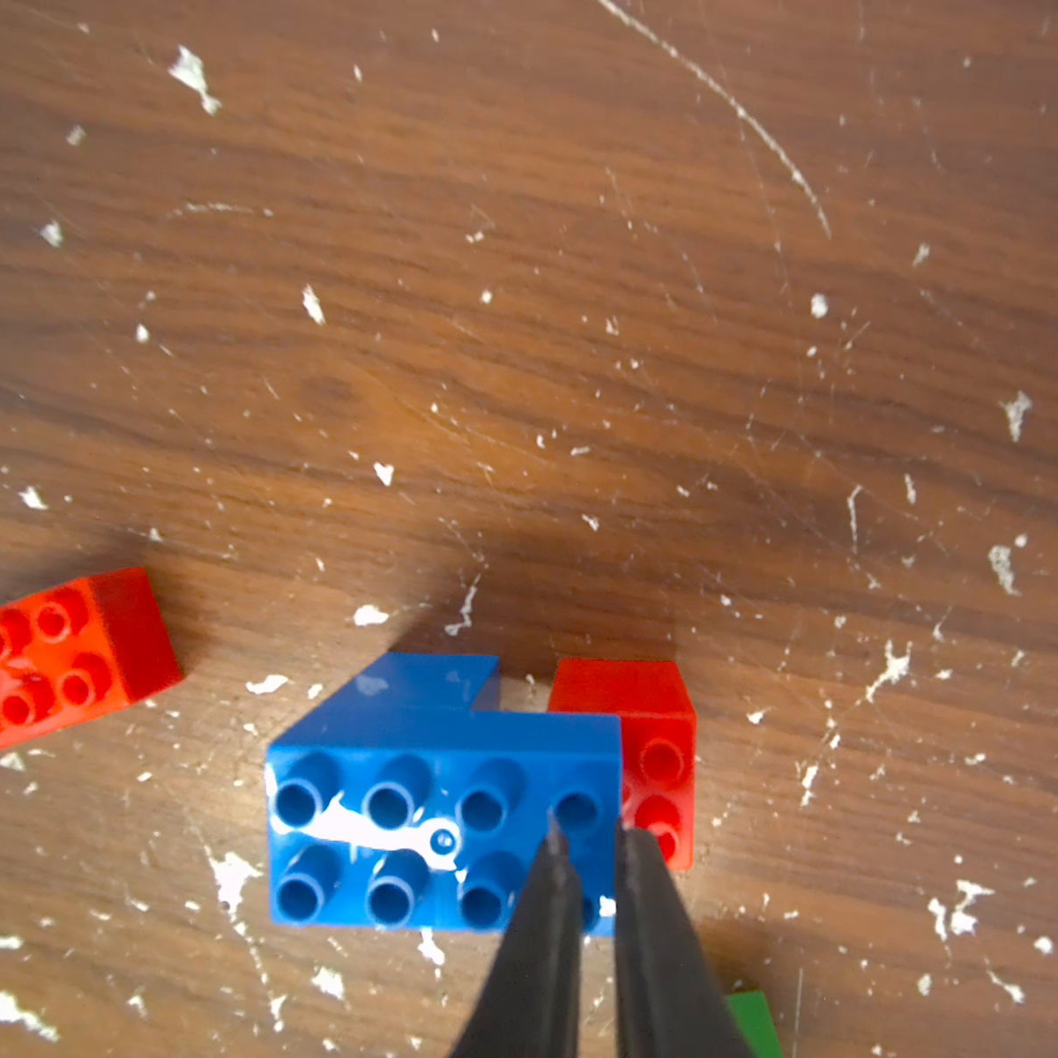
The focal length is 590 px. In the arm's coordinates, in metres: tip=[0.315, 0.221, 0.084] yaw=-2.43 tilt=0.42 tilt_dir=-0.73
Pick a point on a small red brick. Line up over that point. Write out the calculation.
Small red brick: at (656, 733)
Spot straight below the gripper: (592, 725)
Offset right in the image ≈ 0.014 m
Offset up in the image ≈ 0.012 m
Image right, in the arm's axes = (cos(yaw), sin(yaw)) = (cos(-2.43), sin(-2.43)) = (-0.757, -0.653)
Image up, in the arm's axes = (-sin(yaw), cos(yaw)) = (0.653, -0.757)
Move = offset right × image right + offset up × image up = 0.014 × (-0.757, -0.653) + 0.012 × (0.653, -0.757) = (-0.003, -0.018) m
New position = tip + move = (0.315, 0.221) + (-0.003, -0.018) = (0.312, 0.203) m
Length of the move = √((-0.003)² + (-0.018)²) = 0.018 m
Lined up before the move (within 0.02 m)? 0.018 < 0.02, so yes
